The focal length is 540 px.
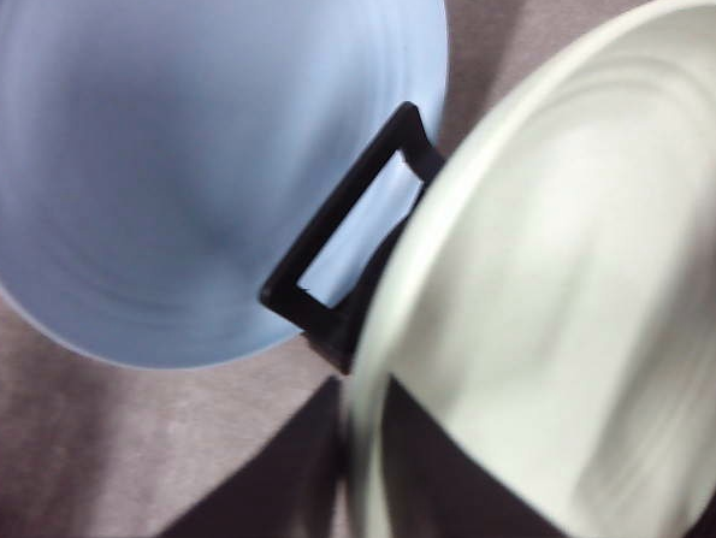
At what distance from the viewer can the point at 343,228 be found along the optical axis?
0.879 feet

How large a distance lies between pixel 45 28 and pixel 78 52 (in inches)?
0.46

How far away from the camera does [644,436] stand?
0.189 metres

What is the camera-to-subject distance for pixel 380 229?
272mm

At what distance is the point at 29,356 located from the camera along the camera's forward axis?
1.072 ft

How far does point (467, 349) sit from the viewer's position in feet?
0.470

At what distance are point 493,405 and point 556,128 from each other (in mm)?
77

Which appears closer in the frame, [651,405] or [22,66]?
[22,66]

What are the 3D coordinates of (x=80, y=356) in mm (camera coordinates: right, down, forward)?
(-161, 51, 318)

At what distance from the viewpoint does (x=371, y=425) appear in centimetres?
10.3

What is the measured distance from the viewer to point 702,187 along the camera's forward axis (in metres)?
0.166

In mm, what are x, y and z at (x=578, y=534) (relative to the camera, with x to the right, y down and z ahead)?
(71, 86, 178)

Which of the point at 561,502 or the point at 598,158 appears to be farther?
the point at 561,502

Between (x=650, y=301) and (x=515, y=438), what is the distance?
2.45 inches

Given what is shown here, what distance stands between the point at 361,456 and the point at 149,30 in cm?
15.3

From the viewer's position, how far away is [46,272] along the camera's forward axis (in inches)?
6.99

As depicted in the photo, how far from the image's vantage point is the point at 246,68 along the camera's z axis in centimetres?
21.0

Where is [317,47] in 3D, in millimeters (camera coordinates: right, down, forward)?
(-17, -91, 222)

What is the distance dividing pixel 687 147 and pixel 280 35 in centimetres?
14.7

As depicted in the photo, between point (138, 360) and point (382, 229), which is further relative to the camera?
point (382, 229)

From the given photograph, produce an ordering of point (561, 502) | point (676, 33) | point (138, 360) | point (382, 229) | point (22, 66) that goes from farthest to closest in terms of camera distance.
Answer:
point (382, 229)
point (138, 360)
point (561, 502)
point (22, 66)
point (676, 33)

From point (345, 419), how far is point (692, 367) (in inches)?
5.76

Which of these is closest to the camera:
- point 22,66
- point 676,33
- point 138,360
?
point 676,33
